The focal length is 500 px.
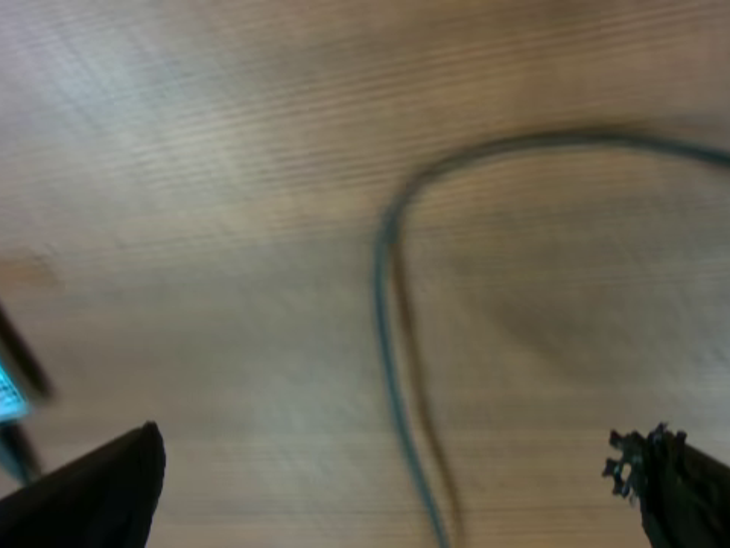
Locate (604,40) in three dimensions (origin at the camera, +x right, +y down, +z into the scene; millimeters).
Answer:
(67, -65, 132)

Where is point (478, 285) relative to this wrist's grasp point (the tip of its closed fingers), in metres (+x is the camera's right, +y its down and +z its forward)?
(0.032, -0.031, 0.071)

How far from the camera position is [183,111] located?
0.166 m

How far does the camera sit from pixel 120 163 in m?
0.177

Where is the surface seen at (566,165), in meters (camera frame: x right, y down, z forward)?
(0.062, -0.033, 0.146)

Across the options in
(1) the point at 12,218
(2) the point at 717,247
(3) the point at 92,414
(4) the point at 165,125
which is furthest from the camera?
(3) the point at 92,414

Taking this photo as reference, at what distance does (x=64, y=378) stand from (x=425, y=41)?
198mm

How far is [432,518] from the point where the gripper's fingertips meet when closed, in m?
0.132

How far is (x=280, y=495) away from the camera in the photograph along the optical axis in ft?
0.715

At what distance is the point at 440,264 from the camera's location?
166 mm

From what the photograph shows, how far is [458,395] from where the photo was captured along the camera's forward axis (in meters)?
0.182

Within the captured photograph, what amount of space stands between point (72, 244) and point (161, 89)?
72 millimetres

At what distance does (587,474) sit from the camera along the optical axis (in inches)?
7.17

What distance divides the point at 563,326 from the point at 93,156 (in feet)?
0.568

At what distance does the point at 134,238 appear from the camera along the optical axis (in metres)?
0.187

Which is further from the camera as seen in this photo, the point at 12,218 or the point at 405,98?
the point at 12,218

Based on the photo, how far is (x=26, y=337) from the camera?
0.702ft

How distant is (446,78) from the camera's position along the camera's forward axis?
5.70 inches

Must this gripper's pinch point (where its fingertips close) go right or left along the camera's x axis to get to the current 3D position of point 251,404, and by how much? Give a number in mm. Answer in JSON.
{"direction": "left", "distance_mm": 52}

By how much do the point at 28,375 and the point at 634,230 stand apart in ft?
0.809

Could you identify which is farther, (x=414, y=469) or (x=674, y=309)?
(x=414, y=469)

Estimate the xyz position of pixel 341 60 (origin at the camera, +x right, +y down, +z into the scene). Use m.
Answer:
(-0.007, -0.065, 0.149)

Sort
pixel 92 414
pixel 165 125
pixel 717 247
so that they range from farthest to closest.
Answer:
pixel 92 414, pixel 165 125, pixel 717 247

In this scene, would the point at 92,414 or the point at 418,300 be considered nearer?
the point at 418,300

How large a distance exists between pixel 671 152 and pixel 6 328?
0.842 feet

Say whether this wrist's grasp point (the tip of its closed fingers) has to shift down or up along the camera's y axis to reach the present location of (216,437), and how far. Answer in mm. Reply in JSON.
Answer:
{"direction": "down", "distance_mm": 35}

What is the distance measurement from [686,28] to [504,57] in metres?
0.049
